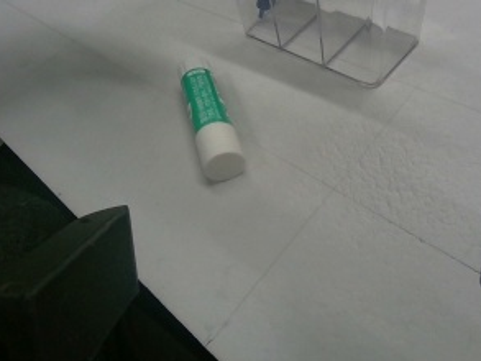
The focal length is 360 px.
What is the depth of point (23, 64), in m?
0.338
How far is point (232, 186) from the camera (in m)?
0.222
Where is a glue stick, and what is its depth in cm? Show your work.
Location: (219, 148)
Edge pixels: (192, 124), (227, 114)
Size in the image = sqrt((227 - 192)**2 + (124 - 114)**2) = 36 px
Real size ~ 2.2 cm
Depth = focal length * real size / size in the image = 360 * 2.2 / 36 = 22.0 cm
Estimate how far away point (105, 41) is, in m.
0.331
